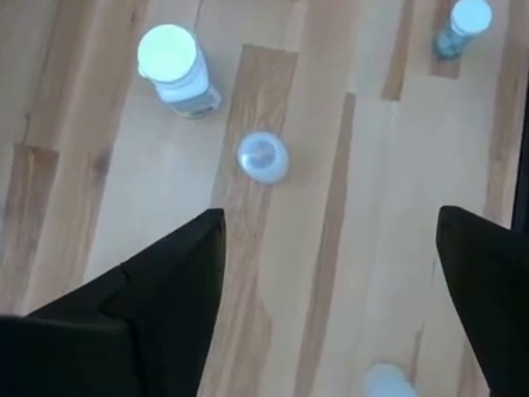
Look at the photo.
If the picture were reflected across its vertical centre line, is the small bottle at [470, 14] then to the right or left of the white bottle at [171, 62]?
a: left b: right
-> a
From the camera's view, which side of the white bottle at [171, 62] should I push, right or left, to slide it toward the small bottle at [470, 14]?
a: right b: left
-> b
